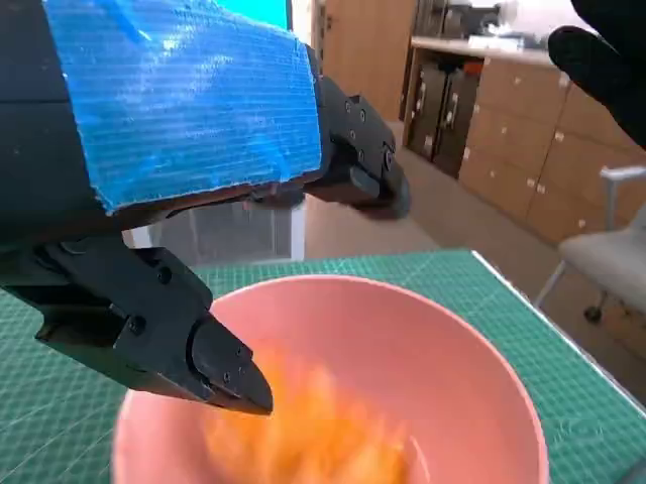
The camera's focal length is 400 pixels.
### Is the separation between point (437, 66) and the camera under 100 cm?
no

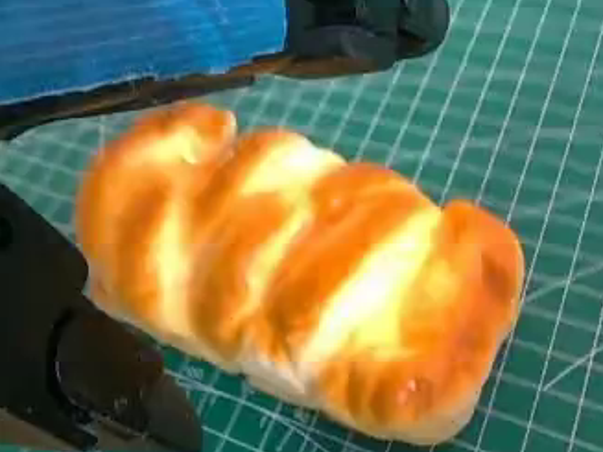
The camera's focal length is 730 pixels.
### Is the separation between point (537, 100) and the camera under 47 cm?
yes

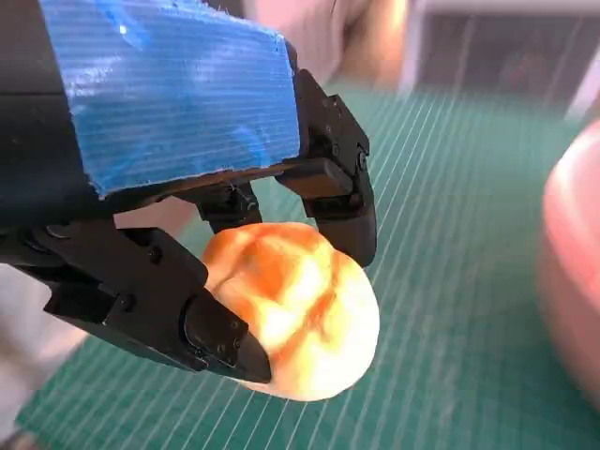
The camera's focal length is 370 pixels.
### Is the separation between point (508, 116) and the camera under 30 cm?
no

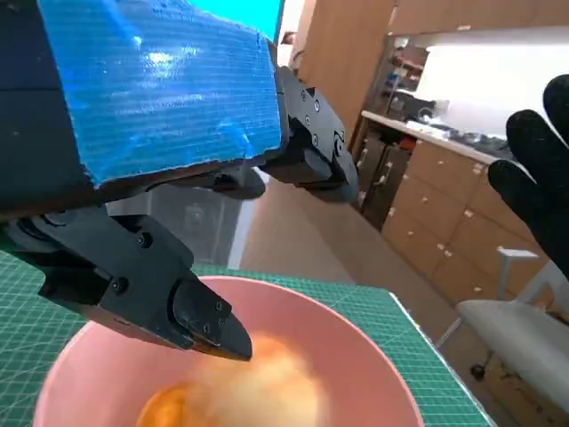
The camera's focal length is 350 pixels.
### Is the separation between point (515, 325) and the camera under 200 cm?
yes

